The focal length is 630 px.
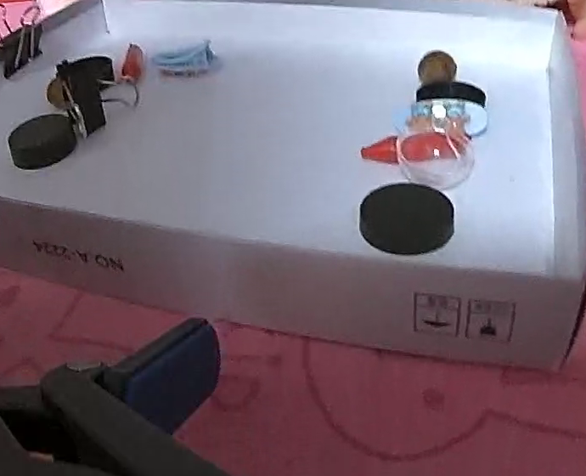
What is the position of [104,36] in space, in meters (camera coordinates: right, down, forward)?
(-0.132, -0.130, 0.399)

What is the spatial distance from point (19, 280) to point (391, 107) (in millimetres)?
182

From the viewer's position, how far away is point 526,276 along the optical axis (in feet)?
0.481

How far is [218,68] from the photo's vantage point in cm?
33.9

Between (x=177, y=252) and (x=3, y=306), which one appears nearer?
(x=177, y=252)

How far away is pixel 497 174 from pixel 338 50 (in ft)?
0.457

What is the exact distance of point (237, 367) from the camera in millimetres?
179

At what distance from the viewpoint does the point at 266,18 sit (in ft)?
1.190

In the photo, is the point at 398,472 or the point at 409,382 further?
the point at 409,382

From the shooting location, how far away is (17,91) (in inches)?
13.12

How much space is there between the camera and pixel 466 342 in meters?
0.166

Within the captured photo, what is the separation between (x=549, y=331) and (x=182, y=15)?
311mm

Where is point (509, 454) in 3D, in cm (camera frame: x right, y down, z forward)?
(5.3, 5.7, 14.9)

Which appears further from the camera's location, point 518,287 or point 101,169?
point 101,169

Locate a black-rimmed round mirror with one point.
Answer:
(450, 99)

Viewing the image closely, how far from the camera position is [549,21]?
0.311 metres

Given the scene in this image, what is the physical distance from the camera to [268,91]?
0.311 m

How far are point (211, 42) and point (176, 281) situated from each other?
220 millimetres
